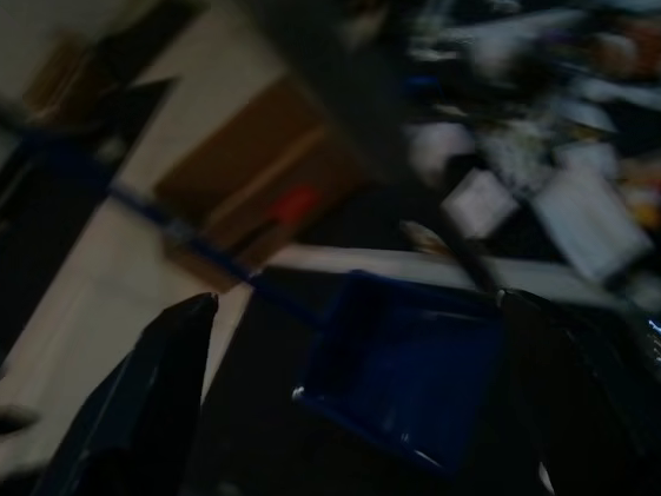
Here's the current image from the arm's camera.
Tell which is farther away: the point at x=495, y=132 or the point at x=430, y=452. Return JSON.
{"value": "point at x=495, y=132"}
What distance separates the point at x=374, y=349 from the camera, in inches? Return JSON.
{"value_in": 36.1}
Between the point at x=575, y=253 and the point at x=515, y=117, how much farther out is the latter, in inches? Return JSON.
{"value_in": 6.2}
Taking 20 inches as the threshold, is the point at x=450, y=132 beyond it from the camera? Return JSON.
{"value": true}
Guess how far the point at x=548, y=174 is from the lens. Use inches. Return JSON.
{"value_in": 34.8}
